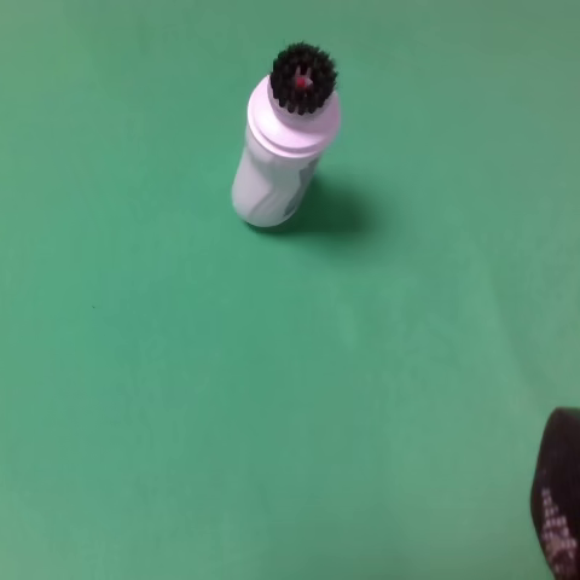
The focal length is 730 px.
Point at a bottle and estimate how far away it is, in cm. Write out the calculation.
Pixel: (293, 111)
Opposite edges: (248, 117), (321, 156)
Apparent span = √((321 − 248)² + (156 − 117)²) = 83 px
Real span ≈ 3.6 cm
Distance = focal length × real span ÷ apparent span = 730 × 3.6 ÷ 83 = 31.7 cm
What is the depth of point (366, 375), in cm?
41.8
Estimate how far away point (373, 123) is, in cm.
44.8
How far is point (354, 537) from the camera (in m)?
0.401
